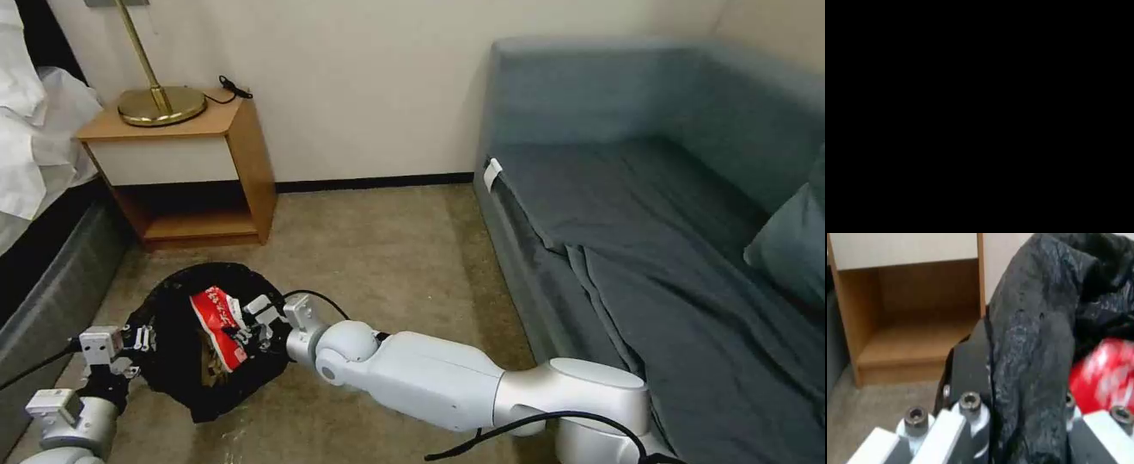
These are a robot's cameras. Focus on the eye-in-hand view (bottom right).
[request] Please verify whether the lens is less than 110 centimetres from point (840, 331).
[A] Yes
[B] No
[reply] [A]
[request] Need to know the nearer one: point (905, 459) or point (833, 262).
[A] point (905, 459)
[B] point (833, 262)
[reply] [A]
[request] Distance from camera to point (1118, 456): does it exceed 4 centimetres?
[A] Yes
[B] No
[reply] [A]
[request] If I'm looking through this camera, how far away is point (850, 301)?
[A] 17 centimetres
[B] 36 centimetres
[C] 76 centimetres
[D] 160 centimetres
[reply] [C]
